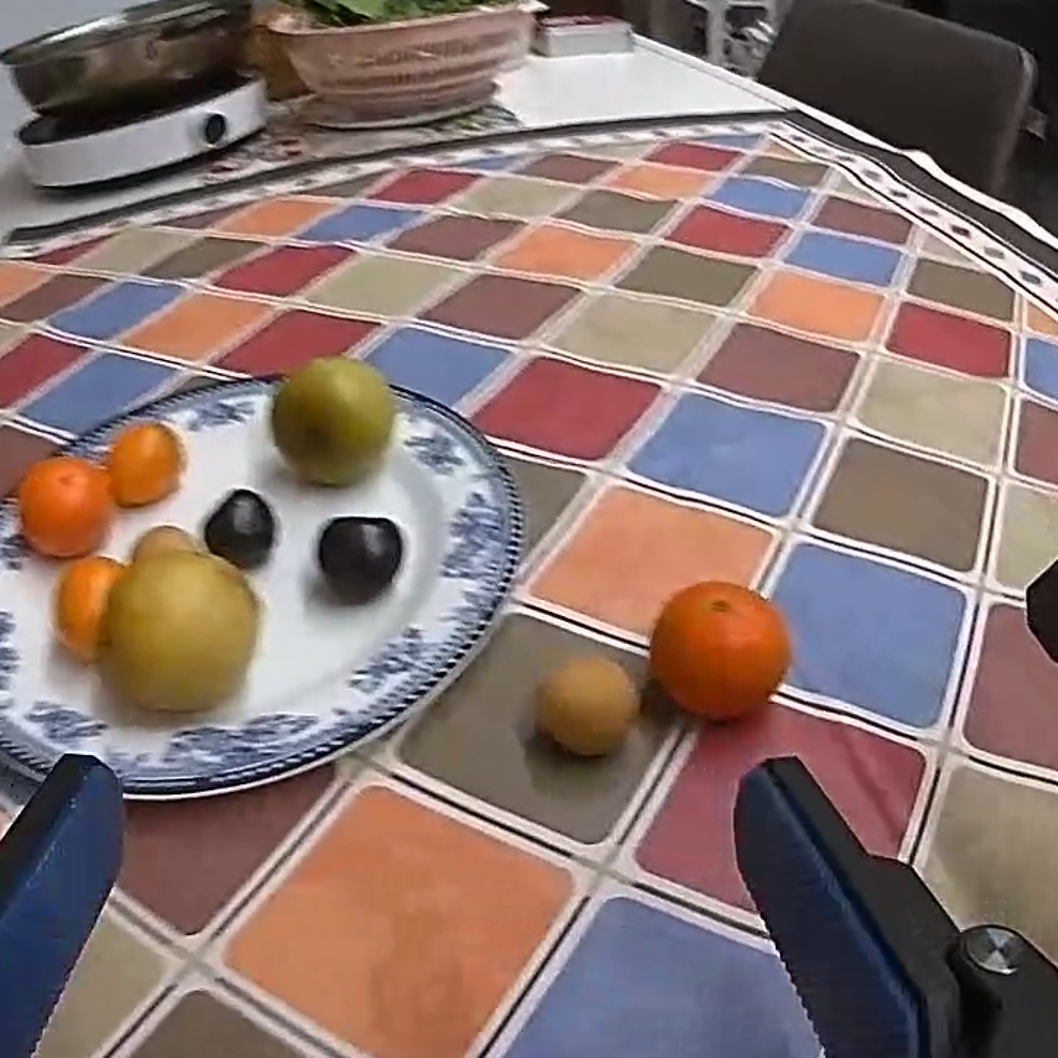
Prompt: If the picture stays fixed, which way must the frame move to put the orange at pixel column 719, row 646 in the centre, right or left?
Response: Right.

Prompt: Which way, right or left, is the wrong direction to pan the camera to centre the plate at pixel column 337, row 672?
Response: Right.

